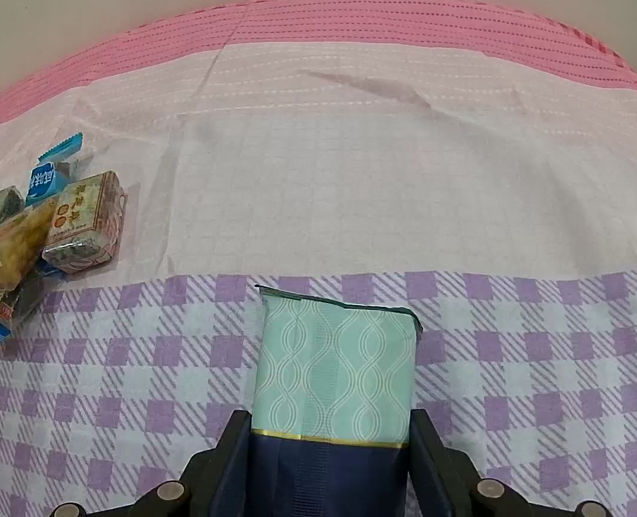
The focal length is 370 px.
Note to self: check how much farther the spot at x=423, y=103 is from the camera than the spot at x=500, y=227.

5.6 centimeters

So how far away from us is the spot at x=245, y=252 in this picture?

15.4 centimeters

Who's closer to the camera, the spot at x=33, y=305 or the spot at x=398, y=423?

The spot at x=398, y=423

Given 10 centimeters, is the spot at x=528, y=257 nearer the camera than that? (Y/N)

N

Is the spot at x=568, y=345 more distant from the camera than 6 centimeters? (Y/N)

Y

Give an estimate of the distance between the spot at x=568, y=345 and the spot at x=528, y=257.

4.4 centimeters

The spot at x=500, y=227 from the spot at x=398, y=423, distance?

10.8 centimeters

